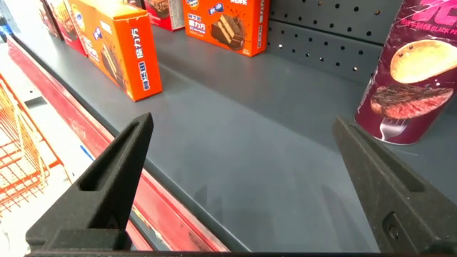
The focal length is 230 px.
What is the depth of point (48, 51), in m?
0.450
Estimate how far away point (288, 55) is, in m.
0.441
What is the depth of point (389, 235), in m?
0.080
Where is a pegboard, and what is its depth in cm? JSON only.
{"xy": [345, 56], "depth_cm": 37.1}
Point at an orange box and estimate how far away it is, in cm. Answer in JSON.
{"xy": [227, 22], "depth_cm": 44.8}
